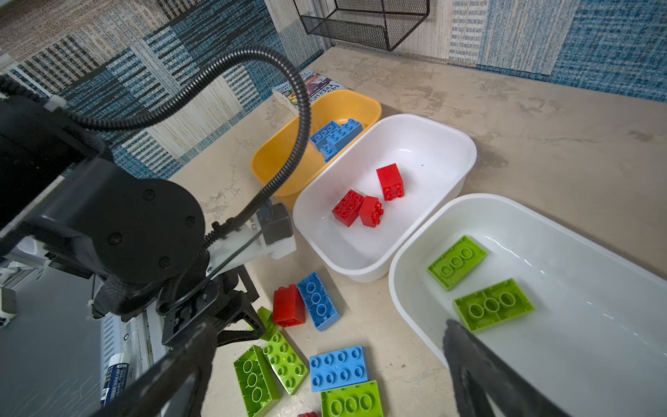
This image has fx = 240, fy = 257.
Put a dot at the midpoint of the lime green studded plastic brick at (x=496, y=304) and the red lego at (x=288, y=301): is the lime green studded plastic brick at (x=496, y=304) to the dot's left or right?
Options: right | left
Answer: right
To drag a cursor across this photo from the red lego at (x=288, y=301) to the lime green studded plastic brick at (x=496, y=304), which way would you move the mouse, left or right?
Options: left | right
Answer: right
Scanning the photo from top to bottom, which of the lime green lego at (x=290, y=369) or the red lego at (x=288, y=301) would you reach last?
Options: the red lego | the lime green lego
Answer: the lime green lego
